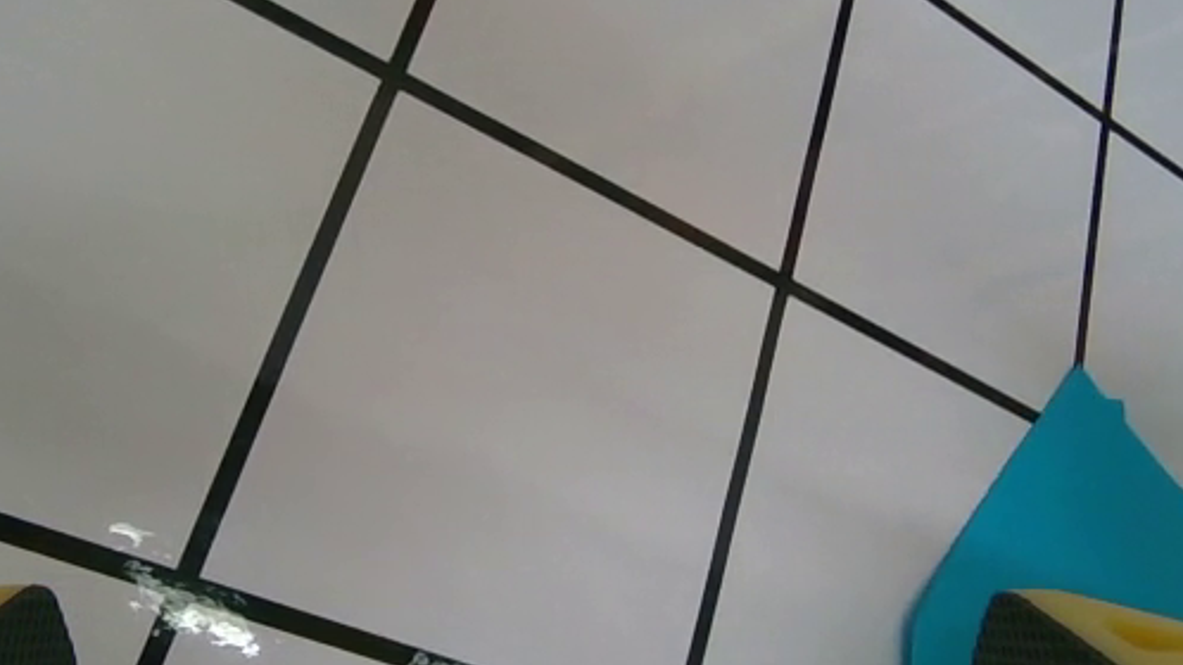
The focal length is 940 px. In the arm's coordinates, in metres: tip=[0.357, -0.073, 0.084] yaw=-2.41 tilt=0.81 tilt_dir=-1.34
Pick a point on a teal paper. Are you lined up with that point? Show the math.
Teal paper: pixel (1086, 516)
Going straight down, the gripper lands at: (321, 582)
Gap right in the image ≈ 0.200 m
Gap up in the image ≈ 0.010 m
Image right, in the arm's axes = (cos(yaw), sin(yaw)) = (cos(-2.41), sin(-2.41)) = (-0.744, -0.668)
Image up, in the arm's axes = (-sin(yaw), cos(yaw)) = (0.668, -0.744)
Move = gap right * image right + gap up * image up = 0.200 * (-0.744, -0.668) + 0.010 * (0.668, -0.744) = (-0.142, -0.141) m
Goal = tip + move = (0.357, -0.073) + (-0.142, -0.141) = (0.215, -0.214) m
Length of the move = sqrt((-0.142)^2 + (-0.141)^2) = 0.200 m
Lined up (within 0.02 m)? 0.200 >= 0.02, so no
